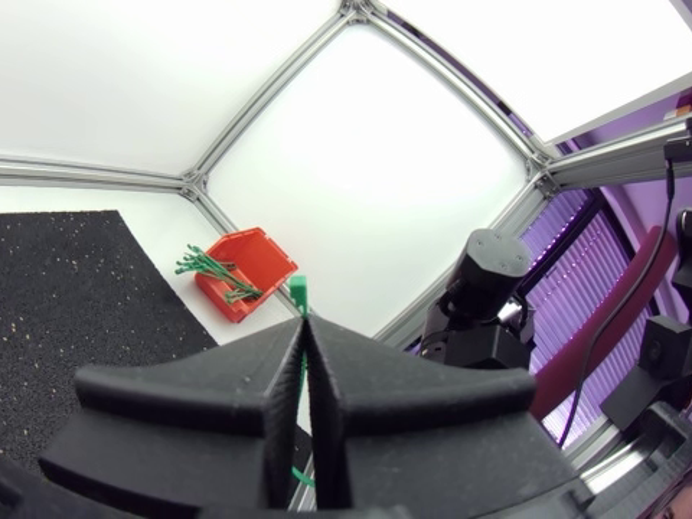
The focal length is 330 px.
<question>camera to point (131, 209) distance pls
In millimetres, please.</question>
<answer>601mm</answer>
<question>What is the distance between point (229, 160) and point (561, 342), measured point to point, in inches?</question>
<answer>116.9in</answer>
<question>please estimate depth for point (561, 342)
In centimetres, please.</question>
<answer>242.9cm</answer>
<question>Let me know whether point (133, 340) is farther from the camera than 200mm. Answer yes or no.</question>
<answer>yes</answer>
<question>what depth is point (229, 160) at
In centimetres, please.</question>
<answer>88.4cm</answer>
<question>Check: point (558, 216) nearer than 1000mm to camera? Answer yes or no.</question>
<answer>no</answer>
